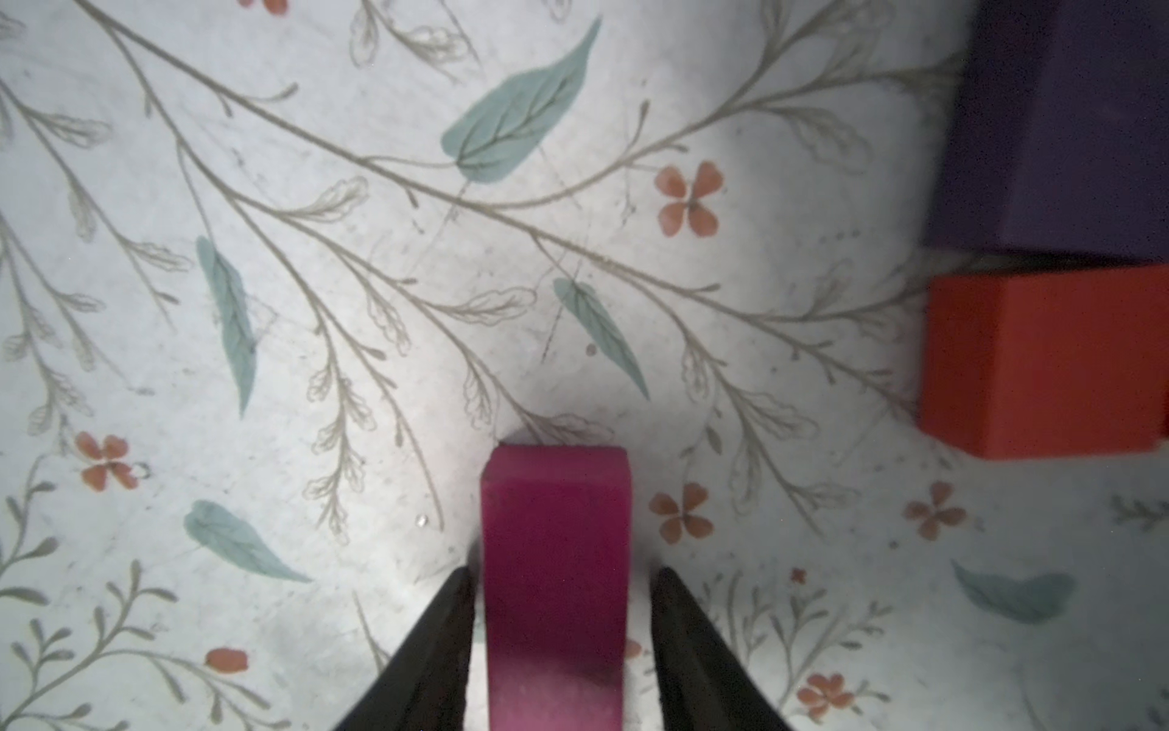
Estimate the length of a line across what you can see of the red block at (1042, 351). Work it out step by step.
Actual size ≈ 3.0 cm
Edges: (1039, 272), (1048, 457)
Apparent size = √((1048 − 1039)² + (457 − 272)²) = 185 px
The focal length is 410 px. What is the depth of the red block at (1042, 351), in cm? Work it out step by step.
Distance = focal length × actual size / apparent size = 410 × 3.0 / 185 = 6.6 cm
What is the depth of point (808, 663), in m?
0.10
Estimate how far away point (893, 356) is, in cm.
8.1
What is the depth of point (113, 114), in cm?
7.8
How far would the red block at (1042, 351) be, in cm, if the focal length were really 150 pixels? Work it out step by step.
Distance = focal length × actual size / apparent size = 150 × 3.0 / 185 = 2.4 cm
